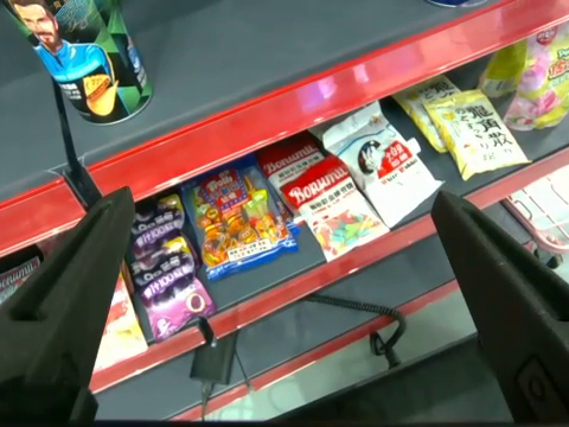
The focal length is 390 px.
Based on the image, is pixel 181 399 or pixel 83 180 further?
pixel 181 399

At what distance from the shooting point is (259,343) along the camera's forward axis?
3.298ft

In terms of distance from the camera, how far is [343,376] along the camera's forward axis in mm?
1063

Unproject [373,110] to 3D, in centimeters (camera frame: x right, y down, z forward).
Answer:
(17.4, -20.0, 77.9)

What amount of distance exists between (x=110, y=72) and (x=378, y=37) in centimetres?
21.8

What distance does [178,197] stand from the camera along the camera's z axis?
73.2 cm

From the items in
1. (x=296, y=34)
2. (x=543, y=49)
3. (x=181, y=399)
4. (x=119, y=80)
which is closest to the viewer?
(x=119, y=80)

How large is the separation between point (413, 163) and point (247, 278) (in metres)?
0.37

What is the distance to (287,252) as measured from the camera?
680 mm

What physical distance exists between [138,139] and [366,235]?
48.9cm

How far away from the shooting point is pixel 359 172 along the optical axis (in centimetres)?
72.4

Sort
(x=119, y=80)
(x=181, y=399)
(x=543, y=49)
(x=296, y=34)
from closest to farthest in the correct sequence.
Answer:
(x=119, y=80) < (x=296, y=34) < (x=543, y=49) < (x=181, y=399)

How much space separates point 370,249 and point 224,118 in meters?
0.47

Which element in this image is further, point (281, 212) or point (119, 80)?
point (281, 212)

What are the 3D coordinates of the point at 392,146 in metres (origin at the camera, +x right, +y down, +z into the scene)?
(0.201, -0.125, 0.744)

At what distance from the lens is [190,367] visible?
94.7cm

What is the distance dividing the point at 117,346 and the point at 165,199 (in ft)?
0.91

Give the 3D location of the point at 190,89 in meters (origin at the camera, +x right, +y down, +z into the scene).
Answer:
(-0.078, -0.103, 0.320)

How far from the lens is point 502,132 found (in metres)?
0.79

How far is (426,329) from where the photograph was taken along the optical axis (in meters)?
1.11

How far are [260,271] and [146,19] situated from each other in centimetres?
41.9

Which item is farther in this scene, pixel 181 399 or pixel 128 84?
pixel 181 399

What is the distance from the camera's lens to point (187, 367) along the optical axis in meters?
0.95
